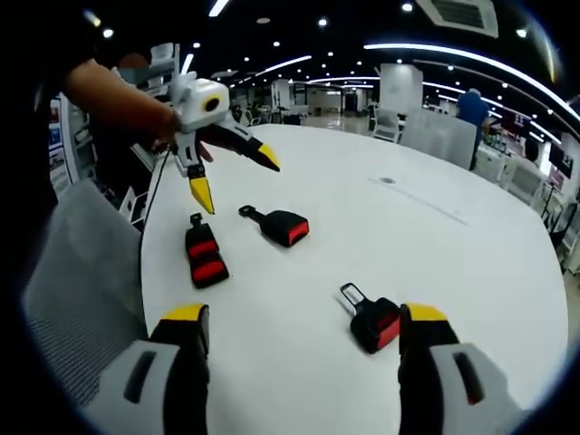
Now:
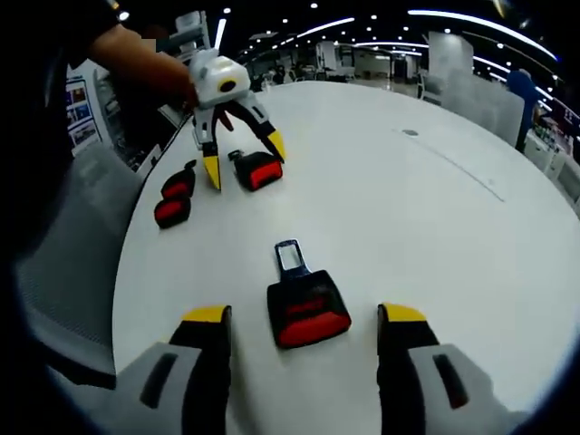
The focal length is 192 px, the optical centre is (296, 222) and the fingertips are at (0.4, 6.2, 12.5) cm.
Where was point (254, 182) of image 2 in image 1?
[290, 241]
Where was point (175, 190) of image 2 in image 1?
[202, 249]
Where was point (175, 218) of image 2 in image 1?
[217, 278]
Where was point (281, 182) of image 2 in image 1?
[308, 237]
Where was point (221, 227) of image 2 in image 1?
[273, 281]
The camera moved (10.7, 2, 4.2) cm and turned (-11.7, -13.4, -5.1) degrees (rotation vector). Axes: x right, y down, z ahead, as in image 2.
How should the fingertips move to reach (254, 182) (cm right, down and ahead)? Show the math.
Match in image 1: (290, 241)
Lens distortion: small
Corrected for the turn = (290, 241) rotated by (11.7, 13.4, 5.1) degrees = (336, 203)
Parallax in x = 336 - 254 = 82 px
Pixels from centre = 336 - 296 = 40 px
Depth = (focal length * move right - pixels from centre * move ahead) / parallax = (192 * 10.7 - 40 * 4.2) / 82 = (2054.4 - 168) / 82 = 1886.4 / 82 = 23.0 cm
Right of the camera ≈ -5.2 cm
Down from the camera ≈ -4.9 cm
From the fingertips = (right, down, depth) - fingertips = (-5.2, -4.9, 23.0) - (0.4, 6.2, 12.5) = (-5.6, -11.1, 10.5) cm
Would closing now pinch that exact spot? no
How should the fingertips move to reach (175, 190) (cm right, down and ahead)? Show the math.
Match in image 1: (202, 249)
Lens distortion: too large to triangulate
Depth ≈ 24.4 cm
Right of the camera ≈ -18.2 cm
Down from the camera ≈ -4.7 cm
From the fingertips = (right, down, depth) - fingertips = (-18.2, -4.7, 24.4) - (0.4, 6.2, 12.5) = (-18.6, -10.9, 11.9) cm
Would closing now pinch that exact spot? no
